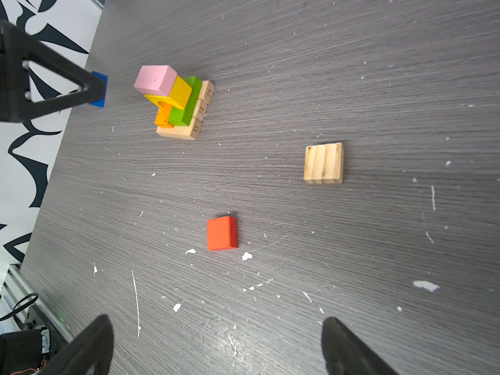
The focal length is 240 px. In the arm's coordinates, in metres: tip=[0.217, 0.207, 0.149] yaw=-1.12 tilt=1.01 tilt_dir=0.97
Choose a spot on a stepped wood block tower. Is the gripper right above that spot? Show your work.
Stepped wood block tower: pixel (181, 102)
Going straight down, the gripper lands at: (318, 305)
Offset right in the image: about -0.121 m
Offset up in the image: about 0.215 m
Image right, in the arm's axes = (cos(yaw), sin(yaw)) = (cos(-1.12), sin(-1.12)) = (0.436, -0.900)
Image up, in the arm's axes = (-sin(yaw), cos(yaw)) = (0.900, 0.436)
Move = offset right * image right + offset up * image up = -0.121 * (0.436, -0.900) + 0.215 * (0.900, 0.436) = (0.141, 0.203) m
Goal = tip + move = (0.217, 0.207) + (0.141, 0.203) = (0.358, 0.410) m
Length of the move = sqrt(0.141^2 + 0.203^2) = 0.247 m
Lined up (within 0.02 m)? 0.247 >= 0.02, so no
